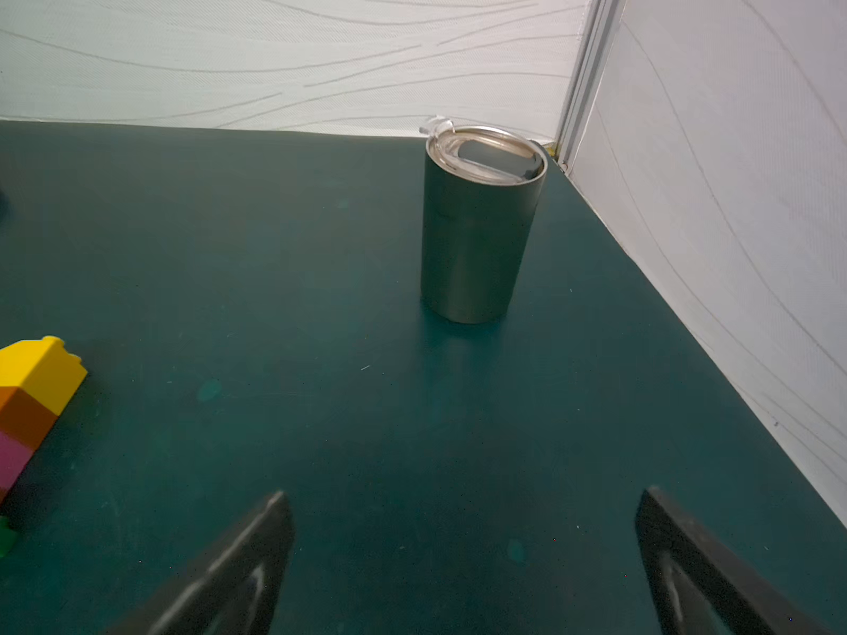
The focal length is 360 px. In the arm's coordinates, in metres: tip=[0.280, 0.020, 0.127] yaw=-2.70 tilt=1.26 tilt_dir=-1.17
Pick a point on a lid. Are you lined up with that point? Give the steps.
Lid: at (483, 153)
Going straight down, the gripper lands at: (430, 603)
Gap right in the picture: about 0.015 m
Gap up in the picture: about 0.216 m
Picture right, in the arm's axes = (cos(yaw), sin(yaw)) = (cos(-2.70), sin(-2.70)) = (-0.904, -0.427)
Picture up, in the arm's axes = (-sin(yaw), cos(yaw)) = (0.427, -0.904)
Move = gap right * picture right + gap up * picture up = 0.015 * (-0.904, -0.427) + 0.216 * (0.427, -0.904) = (0.079, -0.202) m
New position = tip + move = (0.280, 0.020) + (0.079, -0.202) = (0.359, -0.182) m
Distance to move = sqrt(0.079^2 + (-0.202)^2) = 0.217 m
Lined up (within 0.02 m)? 0.217 >= 0.02, so no
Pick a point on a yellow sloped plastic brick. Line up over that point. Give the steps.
Yellow sloped plastic brick: at (34, 364)
Going straight down, the gripper lands at: (430, 603)
Gap right in the picture: about -0.224 m
Gap up in the picture: about 0.085 m
Picture right, in the arm's axes = (cos(yaw), sin(yaw)) = (cos(-2.70), sin(-2.70)) = (-0.904, -0.427)
Picture up, in the arm's axes = (-sin(yaw), cos(yaw)) = (0.427, -0.904)
Move = gap right * picture right + gap up * picture up = -0.224 * (-0.904, -0.427) + 0.085 * (0.427, -0.904) = (0.239, 0.019) m
New position = tip + move = (0.280, 0.020) + (0.239, 0.019) = (0.519, 0.039) m
Distance to move = sqrt(0.239^2 + 0.019^2) = 0.240 m
Lined up before the move (within 0.02 m)? 0.240 >= 0.02, so no
